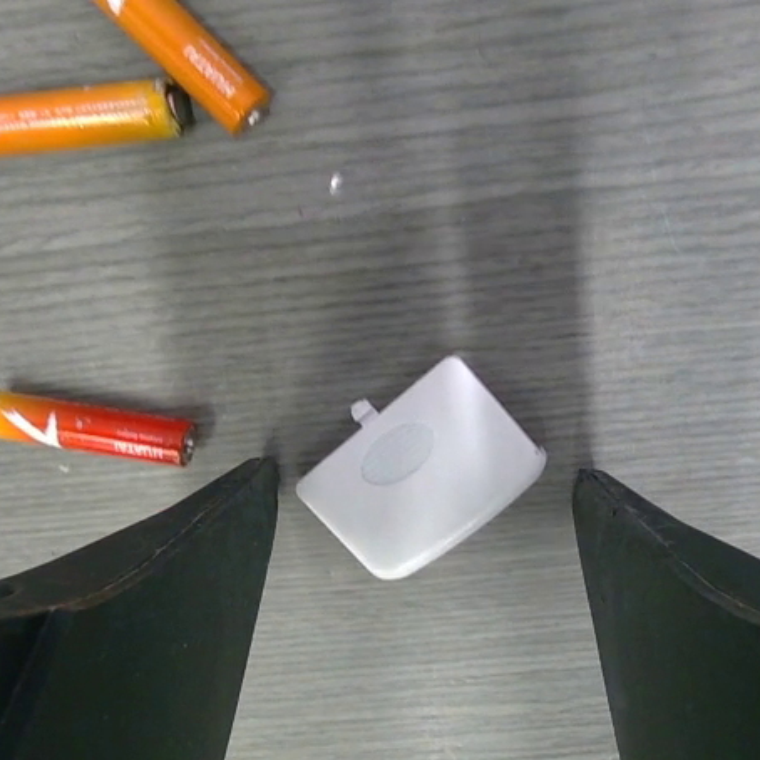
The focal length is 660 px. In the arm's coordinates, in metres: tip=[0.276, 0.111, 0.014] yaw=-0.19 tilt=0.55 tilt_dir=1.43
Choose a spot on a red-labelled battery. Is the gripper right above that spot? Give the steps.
Red-labelled battery: pixel (15, 417)
Spot straight below the gripper: (423, 480)
Gap right in the picture ≈ -0.085 m
Gap up in the picture ≈ 0.017 m
Picture right, in the arm's axes = (cos(yaw), sin(yaw)) = (cos(-0.19), sin(-0.19)) = (0.982, -0.189)
Picture up, in the arm's axes = (-sin(yaw), cos(yaw)) = (0.189, 0.982)
Move = gap right · picture right + gap up · picture up = -0.085 · (0.982, -0.189) + 0.017 · (0.189, 0.982) = (-0.080, 0.033) m
New position = tip + move = (0.276, 0.111) + (-0.080, 0.033) = (0.196, 0.144) m
Distance to move = √((-0.080)² + 0.033²) = 0.087 m
Lined up (within 0.02 m)? 0.087 ≥ 0.02, so no
